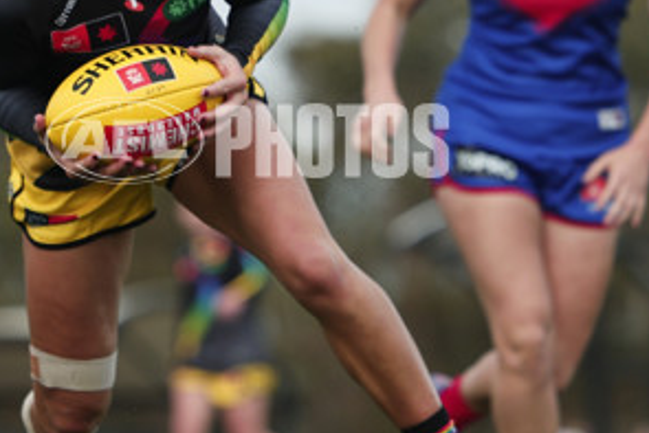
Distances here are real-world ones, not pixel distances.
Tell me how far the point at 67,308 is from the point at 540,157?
75.2 inches

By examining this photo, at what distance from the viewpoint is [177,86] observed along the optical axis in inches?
213

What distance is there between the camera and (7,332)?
103 feet

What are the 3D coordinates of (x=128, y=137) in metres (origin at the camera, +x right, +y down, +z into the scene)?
(-0.50, -0.20, 5.35)

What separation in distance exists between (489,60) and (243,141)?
5.88 ft

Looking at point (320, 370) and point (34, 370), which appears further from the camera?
point (320, 370)

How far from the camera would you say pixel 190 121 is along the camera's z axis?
5420 mm

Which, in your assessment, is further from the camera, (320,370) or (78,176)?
(320,370)

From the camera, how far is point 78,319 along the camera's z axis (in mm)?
6056

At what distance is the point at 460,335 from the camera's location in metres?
43.3

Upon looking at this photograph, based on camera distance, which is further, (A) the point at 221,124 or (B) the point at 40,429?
(B) the point at 40,429

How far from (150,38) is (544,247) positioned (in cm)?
201

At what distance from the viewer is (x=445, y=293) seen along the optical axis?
43.8m

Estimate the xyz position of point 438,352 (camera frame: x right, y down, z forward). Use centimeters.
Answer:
(234, 279, 4361)

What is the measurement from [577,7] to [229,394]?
280 inches

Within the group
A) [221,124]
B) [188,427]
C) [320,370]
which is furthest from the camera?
[320,370]

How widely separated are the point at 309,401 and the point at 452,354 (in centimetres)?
313

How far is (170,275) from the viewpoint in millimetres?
47674

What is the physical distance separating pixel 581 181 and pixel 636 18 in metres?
36.0

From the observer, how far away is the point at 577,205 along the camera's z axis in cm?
722

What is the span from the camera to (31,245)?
5.97m

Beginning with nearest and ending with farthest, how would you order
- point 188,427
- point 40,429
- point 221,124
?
point 221,124 → point 40,429 → point 188,427

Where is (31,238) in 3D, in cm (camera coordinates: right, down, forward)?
(-83, 6, 597)
